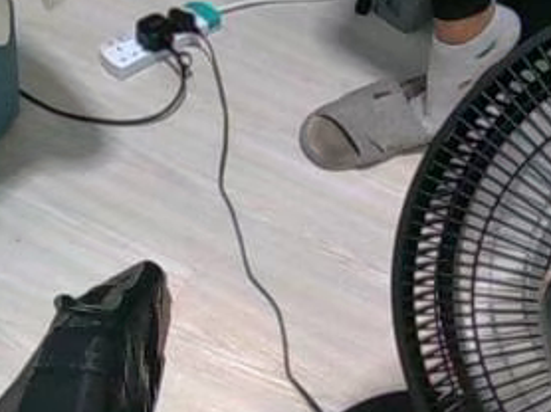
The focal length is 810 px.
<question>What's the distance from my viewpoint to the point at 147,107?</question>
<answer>about 42.1 inches</answer>
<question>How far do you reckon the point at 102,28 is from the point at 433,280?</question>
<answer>about 31.7 inches</answer>
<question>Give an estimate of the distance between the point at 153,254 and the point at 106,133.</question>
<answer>about 7.7 inches</answer>
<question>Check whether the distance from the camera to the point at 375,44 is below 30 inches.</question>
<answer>no</answer>
